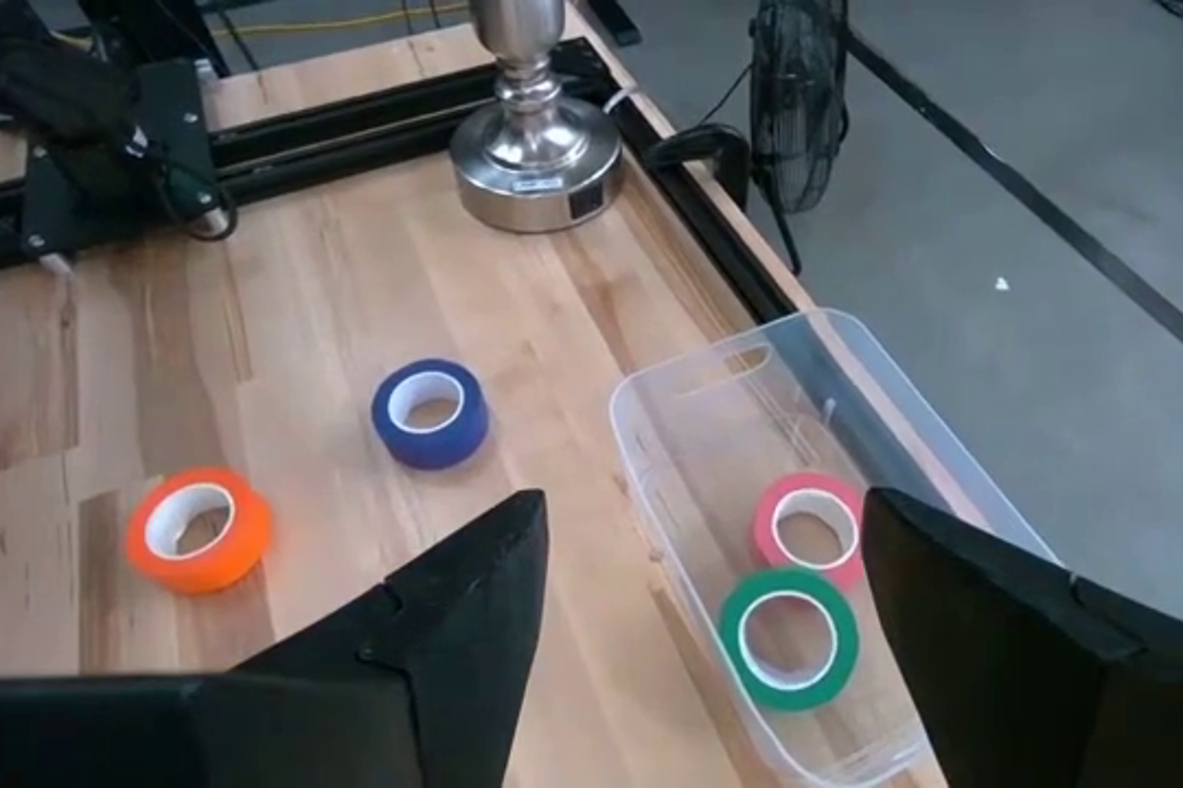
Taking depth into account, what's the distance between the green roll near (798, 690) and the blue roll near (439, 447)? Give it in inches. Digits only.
8.8
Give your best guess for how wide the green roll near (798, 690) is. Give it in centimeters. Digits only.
5.5
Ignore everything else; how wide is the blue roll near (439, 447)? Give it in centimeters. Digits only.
6.0
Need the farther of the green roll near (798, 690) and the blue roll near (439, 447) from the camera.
blue roll
